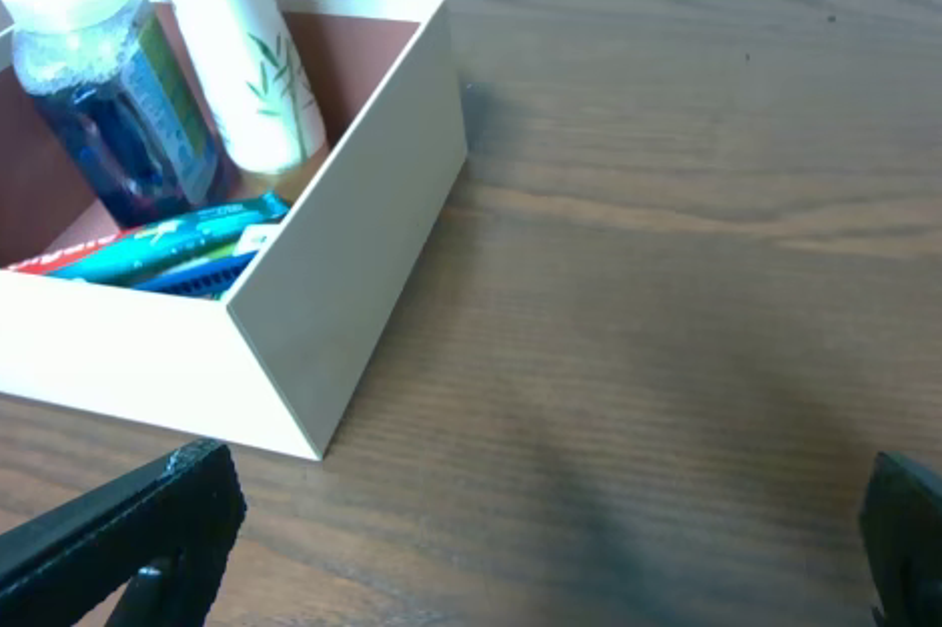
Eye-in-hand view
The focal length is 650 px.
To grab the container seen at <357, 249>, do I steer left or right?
Left

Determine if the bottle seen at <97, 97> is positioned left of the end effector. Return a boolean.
True

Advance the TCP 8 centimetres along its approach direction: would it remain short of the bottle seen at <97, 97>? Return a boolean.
True

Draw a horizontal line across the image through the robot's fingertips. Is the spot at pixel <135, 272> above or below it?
Above

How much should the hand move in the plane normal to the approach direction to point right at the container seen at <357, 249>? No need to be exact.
7 centimetres left, then 3 centimetres down

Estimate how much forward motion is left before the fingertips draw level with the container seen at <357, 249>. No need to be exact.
16 centimetres

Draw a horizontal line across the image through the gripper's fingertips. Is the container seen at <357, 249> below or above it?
Above

